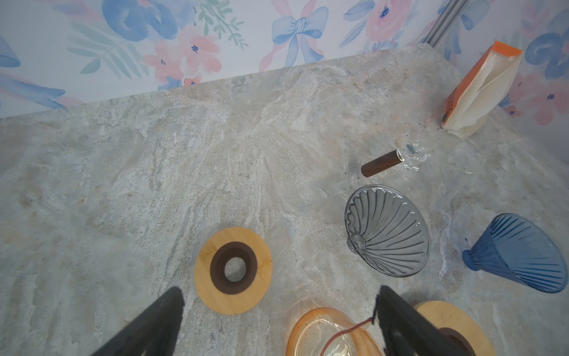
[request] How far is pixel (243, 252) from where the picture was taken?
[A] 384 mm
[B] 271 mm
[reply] [B]
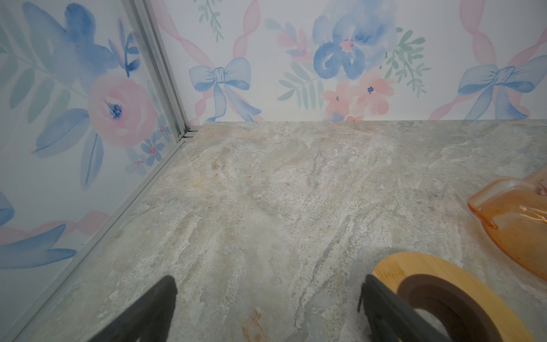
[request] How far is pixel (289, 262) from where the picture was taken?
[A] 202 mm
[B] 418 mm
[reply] [A]
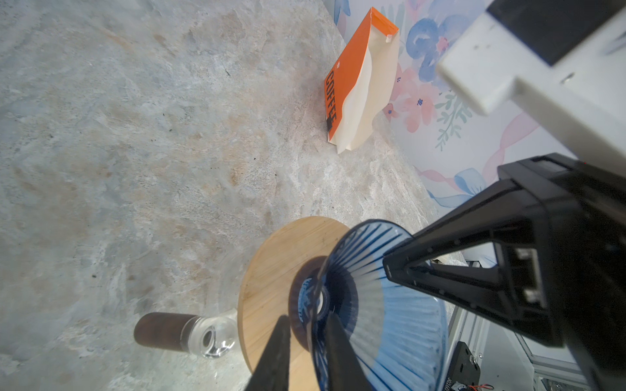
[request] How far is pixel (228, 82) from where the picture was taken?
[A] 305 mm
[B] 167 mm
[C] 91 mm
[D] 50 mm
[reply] [A]
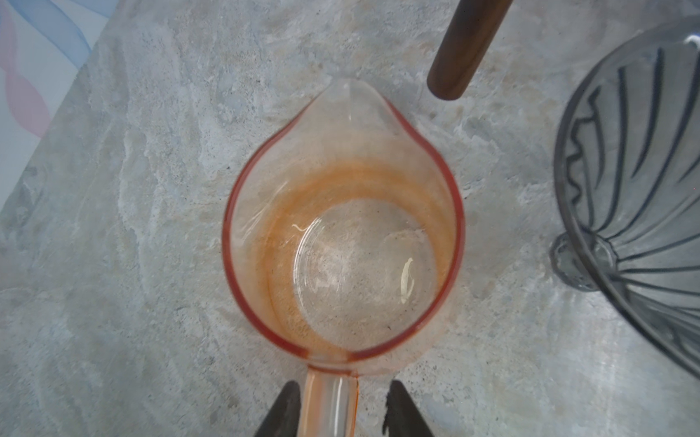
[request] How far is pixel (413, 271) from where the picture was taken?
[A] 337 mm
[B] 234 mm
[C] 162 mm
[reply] [C]
